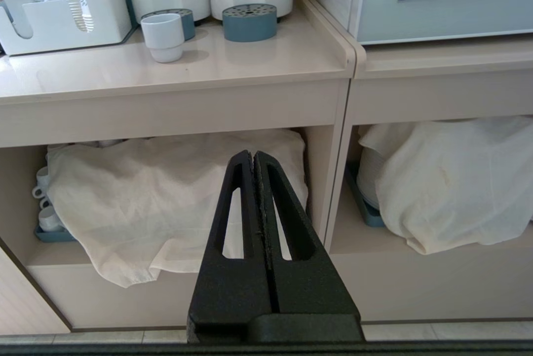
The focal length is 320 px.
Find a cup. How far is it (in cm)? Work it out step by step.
Position in the image: (162, 26)
Edges: (145, 41), (183, 35)
Apparent size = √((183 - 145)² + (41 - 35)²) = 38 px
Real size ≈ 7.2 cm
Depth = focal length × real size / apparent size = 320 × 7.2 / 38 = 60.6 cm
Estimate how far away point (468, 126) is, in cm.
70.4
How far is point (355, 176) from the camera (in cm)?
100.6
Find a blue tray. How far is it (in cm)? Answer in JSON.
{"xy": [370, 214], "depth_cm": 88.2}
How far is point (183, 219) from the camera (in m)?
0.849
